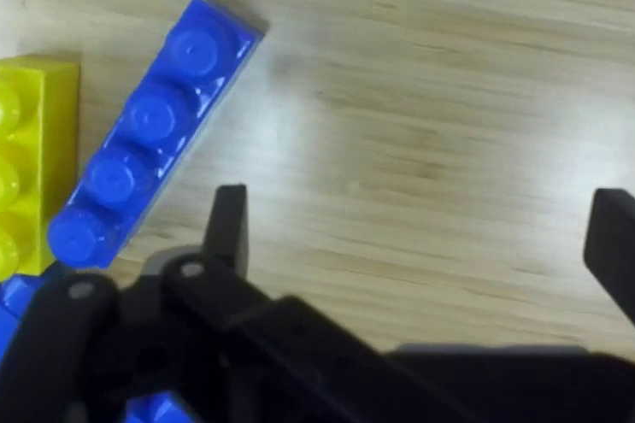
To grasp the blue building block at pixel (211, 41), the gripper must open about 1.2 in.
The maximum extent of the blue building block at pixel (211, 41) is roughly 4.9 in.
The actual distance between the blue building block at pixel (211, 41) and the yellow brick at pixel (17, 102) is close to 3.5 in.
